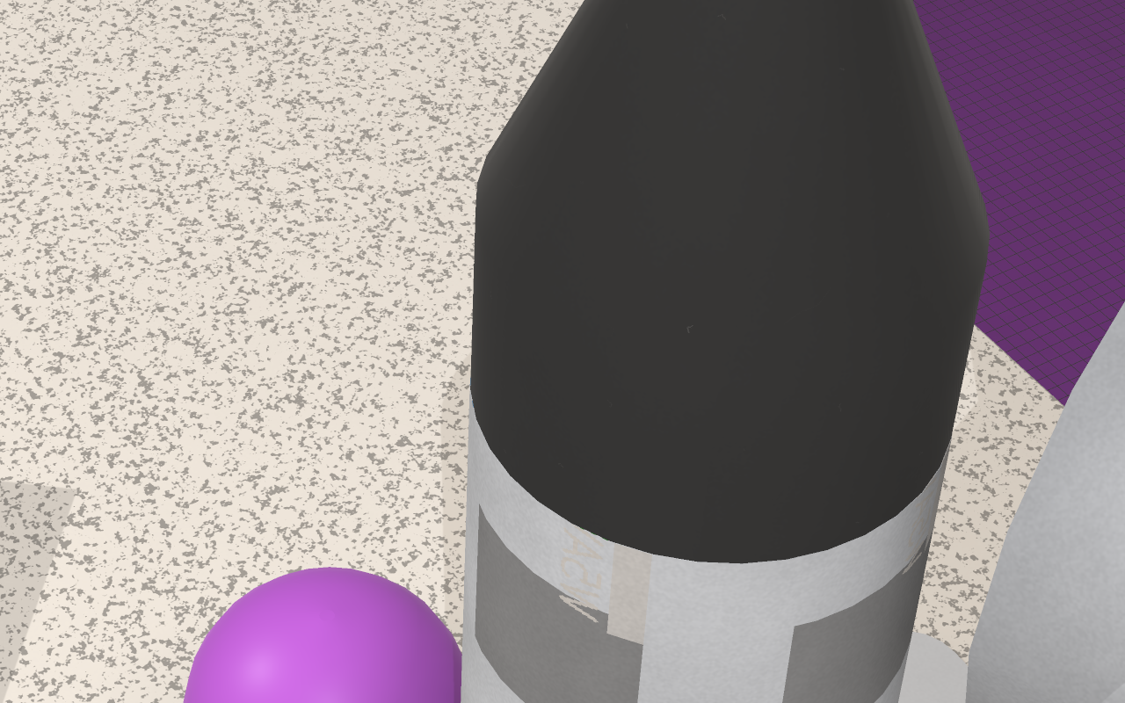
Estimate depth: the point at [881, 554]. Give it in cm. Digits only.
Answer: 39.8
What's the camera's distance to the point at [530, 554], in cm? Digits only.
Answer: 40.3
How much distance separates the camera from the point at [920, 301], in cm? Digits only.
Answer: 36.8
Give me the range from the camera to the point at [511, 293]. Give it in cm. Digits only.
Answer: 37.5
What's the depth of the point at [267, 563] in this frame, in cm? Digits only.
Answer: 58.5
